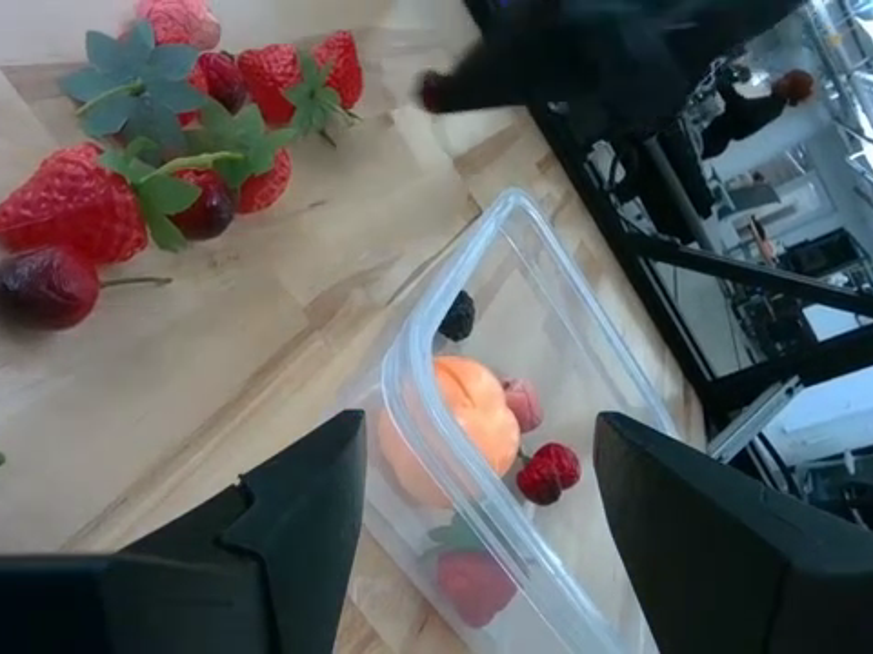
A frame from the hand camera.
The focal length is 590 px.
lateral correction for the cherry: Left
end effector to the cherry axial: 0.036m
wrist-cam vertical offset from the gripper's centerline to the cherry: Up: 0.019m
